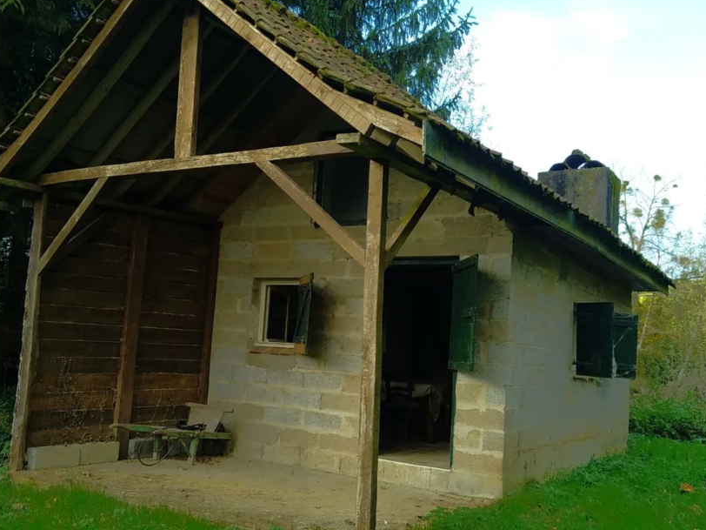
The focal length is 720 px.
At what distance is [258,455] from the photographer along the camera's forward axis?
8329 mm

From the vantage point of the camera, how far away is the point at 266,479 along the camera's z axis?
7.26m

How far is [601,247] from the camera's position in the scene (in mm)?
8116

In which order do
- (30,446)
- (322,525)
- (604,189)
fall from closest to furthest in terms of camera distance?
(322,525) < (30,446) < (604,189)

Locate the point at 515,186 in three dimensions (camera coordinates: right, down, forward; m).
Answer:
(1.31, -0.64, 6.03)

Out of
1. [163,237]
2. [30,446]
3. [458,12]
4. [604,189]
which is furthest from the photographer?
[458,12]

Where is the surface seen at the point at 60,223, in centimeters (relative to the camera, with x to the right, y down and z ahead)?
(-316, -45, 764)

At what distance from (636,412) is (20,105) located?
12.0 metres

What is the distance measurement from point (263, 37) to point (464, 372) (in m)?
3.69

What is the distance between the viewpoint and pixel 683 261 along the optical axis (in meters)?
23.6

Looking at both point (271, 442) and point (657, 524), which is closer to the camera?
point (657, 524)

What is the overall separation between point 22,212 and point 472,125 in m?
13.8

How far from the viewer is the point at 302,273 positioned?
8377 mm

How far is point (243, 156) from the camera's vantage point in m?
5.87

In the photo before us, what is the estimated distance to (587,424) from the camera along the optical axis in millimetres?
9478

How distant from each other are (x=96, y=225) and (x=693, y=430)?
431 inches

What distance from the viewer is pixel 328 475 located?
7652mm

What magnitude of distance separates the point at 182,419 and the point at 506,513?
4.25 m

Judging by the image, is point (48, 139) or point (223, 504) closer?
point (223, 504)

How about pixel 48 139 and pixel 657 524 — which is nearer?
pixel 657 524

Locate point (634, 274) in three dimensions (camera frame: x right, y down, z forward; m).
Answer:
(3.67, 0.13, 9.79)

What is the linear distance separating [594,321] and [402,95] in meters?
4.42

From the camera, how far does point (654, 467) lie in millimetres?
9159
